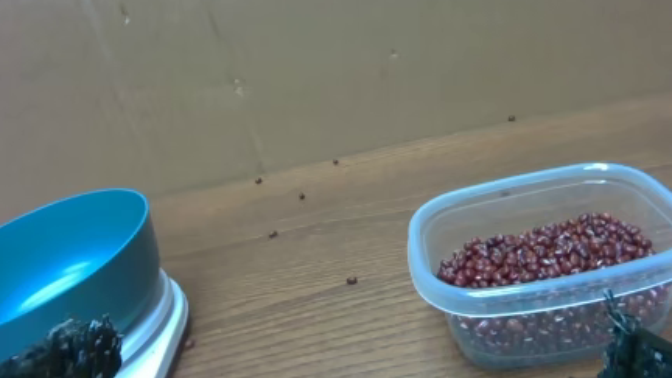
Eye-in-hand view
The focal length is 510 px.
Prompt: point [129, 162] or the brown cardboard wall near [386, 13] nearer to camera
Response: The brown cardboard wall near [386, 13].

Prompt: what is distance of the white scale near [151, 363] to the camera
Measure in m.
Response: 0.360 meters.

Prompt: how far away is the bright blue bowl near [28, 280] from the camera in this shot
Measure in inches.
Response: 17.1 inches.

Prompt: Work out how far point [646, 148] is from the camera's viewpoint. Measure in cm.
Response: 47.0 centimeters.

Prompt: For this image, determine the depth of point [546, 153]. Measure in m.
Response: 0.513 meters.

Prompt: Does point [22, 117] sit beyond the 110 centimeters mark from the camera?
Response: No.

